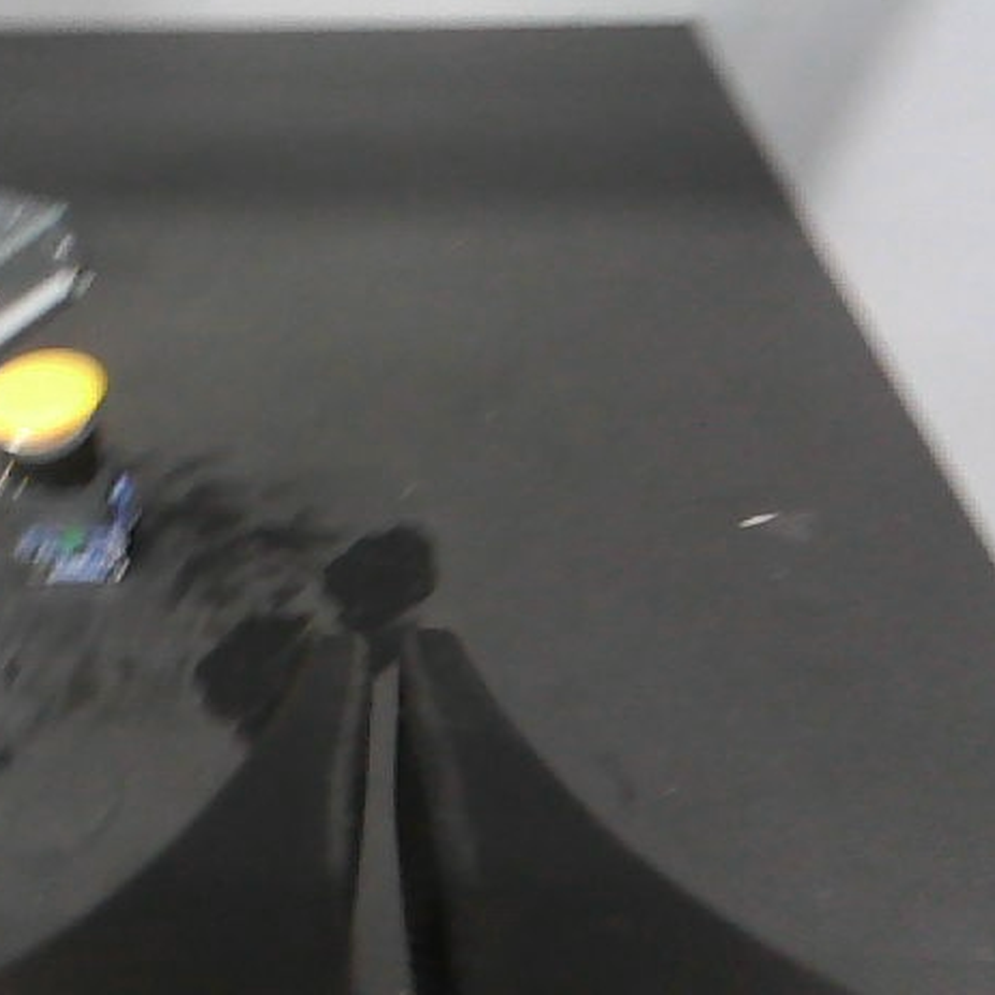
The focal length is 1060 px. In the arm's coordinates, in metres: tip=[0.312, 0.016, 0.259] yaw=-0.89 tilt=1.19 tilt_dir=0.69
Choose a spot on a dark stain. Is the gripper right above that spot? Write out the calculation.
Dark stain: at (379, 577)
Spot straight below the gripper: (383, 709)
Error right in the picture ~ -0.004 m
Error up in the picture ~ 0.177 m
Picture right, in the arm's axes = (cos(yaw), sin(yaw)) = (cos(-0.89), sin(-0.89)) = (0.629, -0.777)
Picture up, in the arm's axes = (-sin(yaw), cos(yaw)) = (0.777, 0.629)
Move = error right * picture right + error up * picture up = -0.004 * (0.629, -0.777) + 0.177 * (0.777, 0.629) = (0.135, 0.114) m
Goal = tip + move = (0.312, 0.016) + (0.135, 0.114) = (0.447, 0.130) m
Distance to move = sqrt(0.135**2 + 0.114**2) = 0.177 m
Lined up (within 0.02 m)? 0.177 >= 0.02, so no
